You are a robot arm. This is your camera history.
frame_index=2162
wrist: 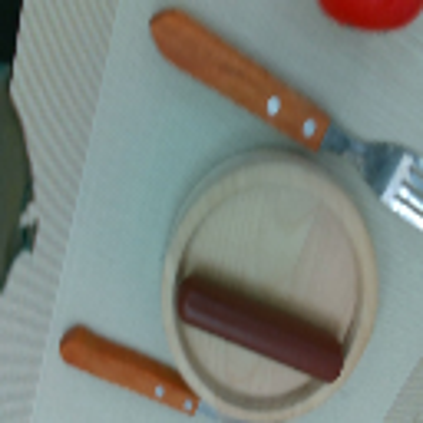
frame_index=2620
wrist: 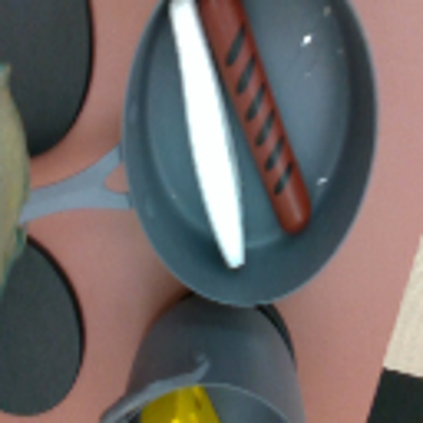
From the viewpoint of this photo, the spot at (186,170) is 23.1 centimetres away.
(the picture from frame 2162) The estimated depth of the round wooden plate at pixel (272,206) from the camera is 24.3 centimetres.
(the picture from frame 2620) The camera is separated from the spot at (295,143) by 22.8 centimetres.
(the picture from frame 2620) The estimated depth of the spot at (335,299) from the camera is 24.7 centimetres.
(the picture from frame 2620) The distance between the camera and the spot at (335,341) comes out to 25.5 centimetres.
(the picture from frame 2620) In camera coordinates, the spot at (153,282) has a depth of 26.2 centimetres.
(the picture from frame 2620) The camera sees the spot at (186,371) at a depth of 20.0 centimetres.
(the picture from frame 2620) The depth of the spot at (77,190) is 20.5 centimetres.
